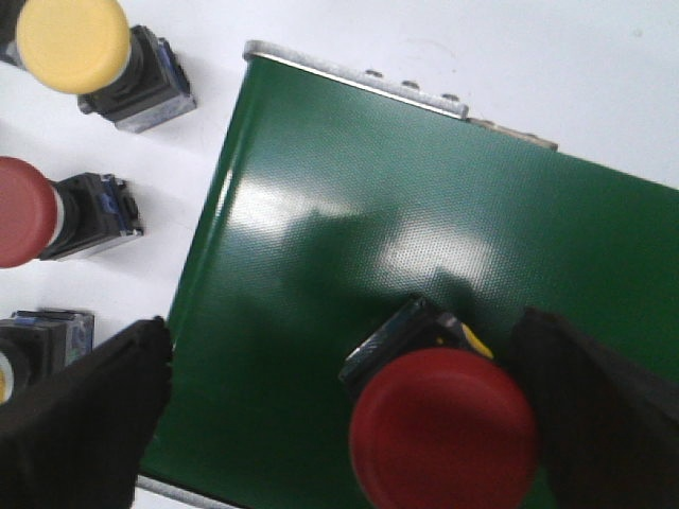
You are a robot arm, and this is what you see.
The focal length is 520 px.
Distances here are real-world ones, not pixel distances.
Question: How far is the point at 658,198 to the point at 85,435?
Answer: The point at 658,198 and the point at 85,435 sit about 18.0 centimeters from each other.

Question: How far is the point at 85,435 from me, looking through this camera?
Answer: Seen from the camera, the point at 85,435 lies at a depth of 7.7 centimeters.

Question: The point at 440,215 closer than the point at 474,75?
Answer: yes

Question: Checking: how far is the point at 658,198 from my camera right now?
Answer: Relative to the camera, the point at 658,198 sits at a depth of 17.6 centimeters.

